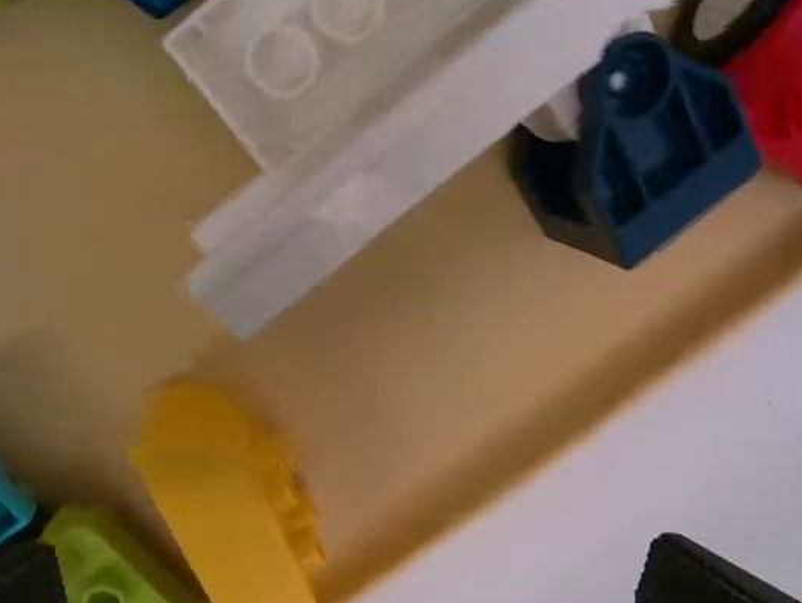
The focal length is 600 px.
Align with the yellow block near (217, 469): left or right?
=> left
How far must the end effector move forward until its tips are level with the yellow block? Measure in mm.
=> 25 millimetres
